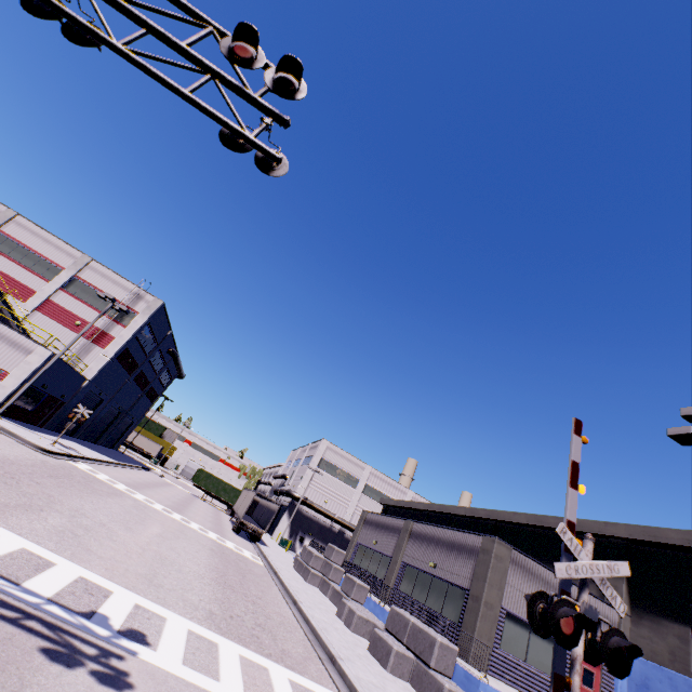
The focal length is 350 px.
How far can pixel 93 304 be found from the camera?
33969 millimetres

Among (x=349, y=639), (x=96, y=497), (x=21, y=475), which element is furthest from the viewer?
(x=96, y=497)

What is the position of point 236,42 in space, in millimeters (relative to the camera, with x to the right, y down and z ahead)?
(-1758, -4859, 5543)

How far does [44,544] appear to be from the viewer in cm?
862

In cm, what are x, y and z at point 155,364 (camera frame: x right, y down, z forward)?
(-2515, 249, 4559)

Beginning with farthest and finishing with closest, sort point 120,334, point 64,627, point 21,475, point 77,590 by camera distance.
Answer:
point 120,334 → point 21,475 → point 77,590 → point 64,627

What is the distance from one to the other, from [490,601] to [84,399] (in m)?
37.5

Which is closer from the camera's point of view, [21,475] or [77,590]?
[77,590]

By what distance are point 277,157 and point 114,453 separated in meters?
48.8

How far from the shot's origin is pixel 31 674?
4.62 metres

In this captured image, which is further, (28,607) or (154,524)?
(154,524)

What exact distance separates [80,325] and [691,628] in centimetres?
4646

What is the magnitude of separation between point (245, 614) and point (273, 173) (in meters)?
13.5

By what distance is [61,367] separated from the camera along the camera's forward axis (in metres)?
26.5

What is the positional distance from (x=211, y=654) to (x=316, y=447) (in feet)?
159

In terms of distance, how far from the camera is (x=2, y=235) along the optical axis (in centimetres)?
3334

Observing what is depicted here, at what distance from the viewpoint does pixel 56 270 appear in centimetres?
3388

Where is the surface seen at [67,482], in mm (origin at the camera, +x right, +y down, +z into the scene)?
(-13089, 6430, 16266)

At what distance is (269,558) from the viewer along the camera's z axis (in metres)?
25.9

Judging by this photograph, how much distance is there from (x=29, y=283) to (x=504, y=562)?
4369 cm

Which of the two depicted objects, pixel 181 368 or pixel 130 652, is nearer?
pixel 130 652

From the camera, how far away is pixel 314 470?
47938 mm

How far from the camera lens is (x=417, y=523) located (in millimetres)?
23062
